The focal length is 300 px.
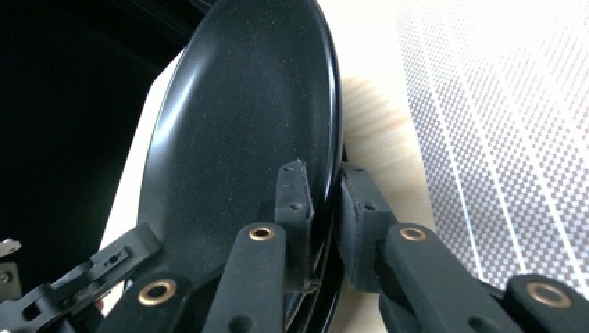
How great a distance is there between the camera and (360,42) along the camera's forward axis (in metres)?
0.19

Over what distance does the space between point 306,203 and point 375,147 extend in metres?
0.09

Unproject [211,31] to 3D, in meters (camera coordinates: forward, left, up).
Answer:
(0.232, 0.063, 0.104)

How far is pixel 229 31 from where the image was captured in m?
0.22

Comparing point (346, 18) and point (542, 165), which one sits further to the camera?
point (346, 18)

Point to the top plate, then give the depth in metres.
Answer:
(242, 125), 0.197 metres

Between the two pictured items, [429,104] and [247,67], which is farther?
[247,67]

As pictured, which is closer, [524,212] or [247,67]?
[524,212]

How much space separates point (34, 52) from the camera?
1.19 m

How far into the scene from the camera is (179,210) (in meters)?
0.21

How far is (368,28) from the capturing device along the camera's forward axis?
0.19 metres

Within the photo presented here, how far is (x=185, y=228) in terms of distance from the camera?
0.20 meters

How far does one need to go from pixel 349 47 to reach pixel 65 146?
1.42 meters

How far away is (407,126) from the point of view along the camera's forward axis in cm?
14.7

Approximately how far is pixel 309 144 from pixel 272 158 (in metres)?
0.04

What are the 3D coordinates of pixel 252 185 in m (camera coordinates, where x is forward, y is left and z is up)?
(0.174, 0.024, -0.011)

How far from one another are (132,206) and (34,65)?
1203mm

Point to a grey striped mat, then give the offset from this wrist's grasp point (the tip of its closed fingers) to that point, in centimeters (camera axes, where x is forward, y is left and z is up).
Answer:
(500, 139), offset (0.3, -7.0, 1.7)

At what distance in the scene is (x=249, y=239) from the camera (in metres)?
0.07
